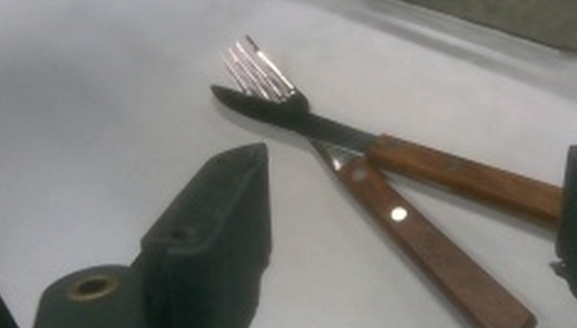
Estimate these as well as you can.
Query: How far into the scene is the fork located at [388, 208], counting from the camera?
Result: 202 millimetres
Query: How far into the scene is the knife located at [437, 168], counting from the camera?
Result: 205 millimetres
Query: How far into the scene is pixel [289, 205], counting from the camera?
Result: 234 millimetres
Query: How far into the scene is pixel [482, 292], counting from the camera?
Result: 169 millimetres
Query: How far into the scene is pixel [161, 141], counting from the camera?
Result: 290 millimetres
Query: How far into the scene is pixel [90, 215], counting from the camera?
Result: 272 millimetres
